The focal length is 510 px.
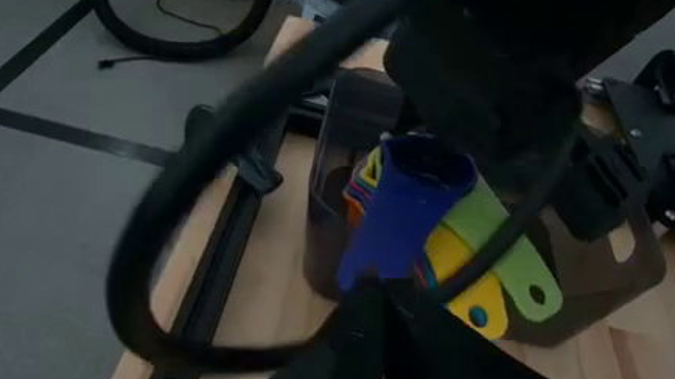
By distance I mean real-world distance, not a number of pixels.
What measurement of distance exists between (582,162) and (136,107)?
62.05 inches

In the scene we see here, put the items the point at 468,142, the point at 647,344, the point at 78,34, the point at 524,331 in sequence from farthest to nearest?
the point at 78,34 > the point at 647,344 > the point at 524,331 > the point at 468,142

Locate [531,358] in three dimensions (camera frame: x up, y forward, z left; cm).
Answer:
(-10.3, 30.1, -11.9)

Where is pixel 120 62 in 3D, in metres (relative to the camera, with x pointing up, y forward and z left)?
(0.431, 1.744, 0.741)

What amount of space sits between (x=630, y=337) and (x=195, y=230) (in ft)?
0.96

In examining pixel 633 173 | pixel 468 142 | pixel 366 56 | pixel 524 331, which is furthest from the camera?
pixel 366 56

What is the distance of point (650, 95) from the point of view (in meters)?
0.53

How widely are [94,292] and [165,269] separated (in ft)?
3.10

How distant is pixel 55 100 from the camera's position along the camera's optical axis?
5.056 ft

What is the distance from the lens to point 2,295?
1.06 metres

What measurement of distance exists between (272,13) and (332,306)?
2.08 meters

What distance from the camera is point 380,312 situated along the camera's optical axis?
0.274ft

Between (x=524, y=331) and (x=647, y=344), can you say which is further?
(x=647, y=344)

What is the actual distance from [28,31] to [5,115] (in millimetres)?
478

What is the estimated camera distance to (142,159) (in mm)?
1428

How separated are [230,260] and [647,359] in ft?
0.90

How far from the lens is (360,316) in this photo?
0.08 metres

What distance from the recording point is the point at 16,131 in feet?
4.64

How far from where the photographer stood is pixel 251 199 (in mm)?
331

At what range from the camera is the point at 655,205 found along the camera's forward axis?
0.40m

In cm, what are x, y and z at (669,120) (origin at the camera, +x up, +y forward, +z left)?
(6.8, 49.5, -32.9)

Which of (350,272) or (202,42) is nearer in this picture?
(350,272)
